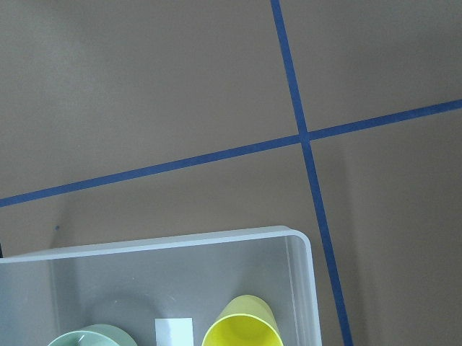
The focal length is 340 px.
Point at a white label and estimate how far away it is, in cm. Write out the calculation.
Location: (174, 333)
Opposite edges: (155, 331), (193, 331)
Span in the image = 193 − 155 = 38 px
Actual span ≈ 4.5 cm
Depth = focal length × actual span / span in the image = 340 × 4.5 / 38 = 40.3 cm
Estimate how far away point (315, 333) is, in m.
0.281
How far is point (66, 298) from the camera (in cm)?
41.0
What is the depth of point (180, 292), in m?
0.395
